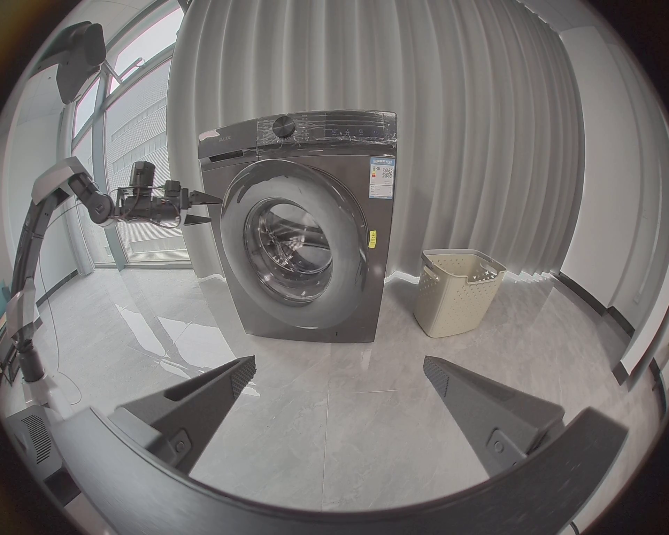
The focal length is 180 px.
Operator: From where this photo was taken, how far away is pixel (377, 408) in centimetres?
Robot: 50.2 cm.
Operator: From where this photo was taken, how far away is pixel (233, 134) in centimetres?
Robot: 39.9 cm.
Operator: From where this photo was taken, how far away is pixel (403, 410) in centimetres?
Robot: 48.4 cm.
